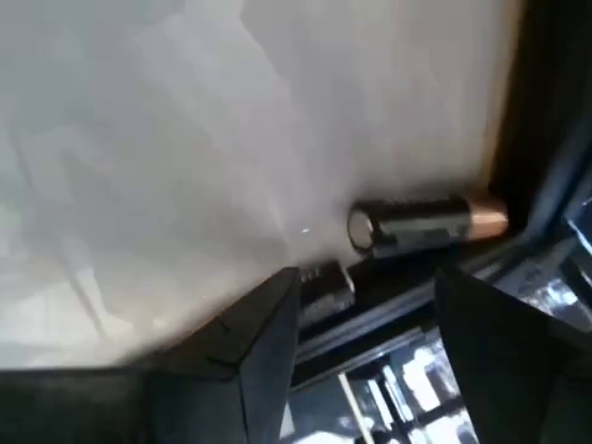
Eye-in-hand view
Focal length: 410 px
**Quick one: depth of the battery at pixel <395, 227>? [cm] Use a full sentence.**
The distance from the camera to the battery at pixel <395, 227> is 10.3cm.

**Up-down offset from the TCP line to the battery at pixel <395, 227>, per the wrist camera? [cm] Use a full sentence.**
Seen from the wrist camera, the battery at pixel <395, 227> sits off the gripper axis vertically, at 1.9cm up.

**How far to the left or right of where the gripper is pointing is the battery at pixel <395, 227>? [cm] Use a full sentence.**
Measured left/right from the fingertips, the battery at pixel <395, 227> sits 0.6cm to the right.

